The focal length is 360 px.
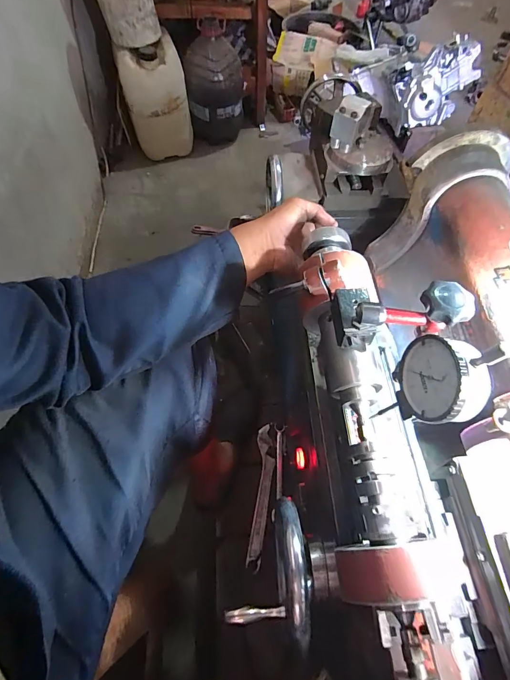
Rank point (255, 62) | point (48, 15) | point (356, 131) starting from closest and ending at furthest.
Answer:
1. point (356, 131)
2. point (48, 15)
3. point (255, 62)

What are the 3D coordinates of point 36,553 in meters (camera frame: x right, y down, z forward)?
(-0.198, 0.191, 0.365)

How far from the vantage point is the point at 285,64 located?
1690mm

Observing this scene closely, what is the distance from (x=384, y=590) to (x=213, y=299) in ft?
0.948

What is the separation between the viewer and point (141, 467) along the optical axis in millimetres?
407

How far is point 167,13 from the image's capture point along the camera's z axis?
4.328ft

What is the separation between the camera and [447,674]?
0.280 m

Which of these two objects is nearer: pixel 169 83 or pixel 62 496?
pixel 62 496

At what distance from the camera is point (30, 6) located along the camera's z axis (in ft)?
3.745

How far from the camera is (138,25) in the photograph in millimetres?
1151

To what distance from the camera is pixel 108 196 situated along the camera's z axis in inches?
58.65

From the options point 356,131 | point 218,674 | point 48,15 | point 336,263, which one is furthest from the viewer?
point 48,15

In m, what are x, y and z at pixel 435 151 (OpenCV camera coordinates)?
(0.231, -0.243, 0.417)

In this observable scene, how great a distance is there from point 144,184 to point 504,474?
5.169 ft

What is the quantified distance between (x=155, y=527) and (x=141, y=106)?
1480mm

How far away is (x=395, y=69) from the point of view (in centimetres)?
133.0

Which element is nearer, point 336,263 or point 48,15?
point 336,263

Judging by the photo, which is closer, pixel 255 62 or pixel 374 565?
pixel 374 565

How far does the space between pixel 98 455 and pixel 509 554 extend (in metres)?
0.413

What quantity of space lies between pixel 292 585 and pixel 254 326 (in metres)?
0.726

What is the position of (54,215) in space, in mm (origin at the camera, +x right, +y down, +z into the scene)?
(-625, -401, 1120)

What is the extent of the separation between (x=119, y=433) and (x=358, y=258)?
1.029 ft

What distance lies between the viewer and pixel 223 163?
5.139ft
